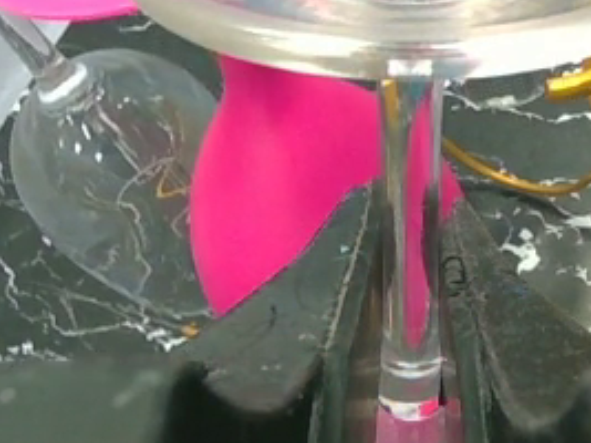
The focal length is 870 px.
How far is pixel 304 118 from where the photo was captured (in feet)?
0.677

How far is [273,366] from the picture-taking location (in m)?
0.082

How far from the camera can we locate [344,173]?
8.26 inches

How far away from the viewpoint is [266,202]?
0.211 metres

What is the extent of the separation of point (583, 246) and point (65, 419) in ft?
1.488

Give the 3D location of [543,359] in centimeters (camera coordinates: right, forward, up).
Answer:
(2.3, 8.0, -1.3)

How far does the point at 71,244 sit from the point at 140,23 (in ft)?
1.287

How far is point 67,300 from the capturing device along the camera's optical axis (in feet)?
1.829

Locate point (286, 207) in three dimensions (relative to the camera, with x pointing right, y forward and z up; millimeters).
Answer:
(-2, 210, 4)

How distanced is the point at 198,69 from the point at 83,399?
585 millimetres

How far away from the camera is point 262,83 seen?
20.3cm

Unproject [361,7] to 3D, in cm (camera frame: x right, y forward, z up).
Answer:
(0.7, 8.8, 2.2)

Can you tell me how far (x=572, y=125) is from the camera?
0.491m

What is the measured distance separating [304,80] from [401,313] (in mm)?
99

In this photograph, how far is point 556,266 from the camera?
0.460 metres

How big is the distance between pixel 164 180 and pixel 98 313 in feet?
0.914

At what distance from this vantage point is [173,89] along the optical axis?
0.931ft

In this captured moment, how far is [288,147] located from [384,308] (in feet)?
0.304
